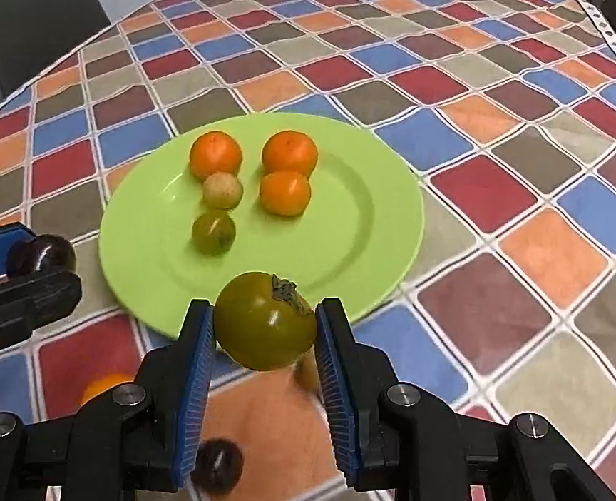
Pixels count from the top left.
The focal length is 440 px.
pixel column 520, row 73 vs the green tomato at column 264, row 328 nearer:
The green tomato at column 264, row 328
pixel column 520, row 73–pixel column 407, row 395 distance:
19 in
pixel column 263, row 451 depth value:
8 in
